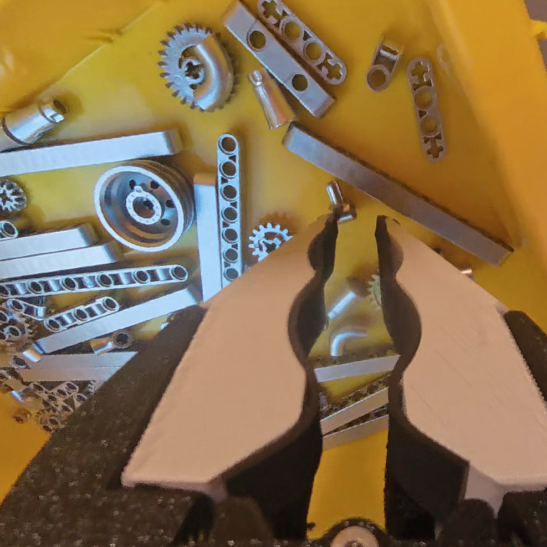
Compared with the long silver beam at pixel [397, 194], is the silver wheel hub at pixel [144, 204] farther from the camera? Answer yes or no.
Yes.
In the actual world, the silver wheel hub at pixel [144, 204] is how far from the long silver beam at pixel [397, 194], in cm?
approx 8.8 cm
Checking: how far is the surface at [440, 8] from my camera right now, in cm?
That's 8.2 cm.
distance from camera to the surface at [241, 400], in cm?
About 7.8 cm from the camera.
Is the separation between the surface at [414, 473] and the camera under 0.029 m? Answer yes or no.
No.
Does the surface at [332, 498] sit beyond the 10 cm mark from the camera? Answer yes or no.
Yes.
